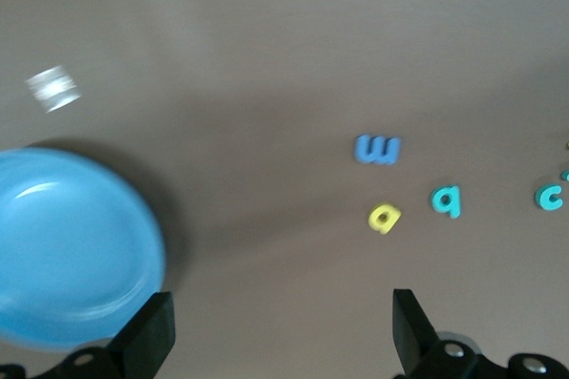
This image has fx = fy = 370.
finger-to-blue plate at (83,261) gap: 27.9 cm.
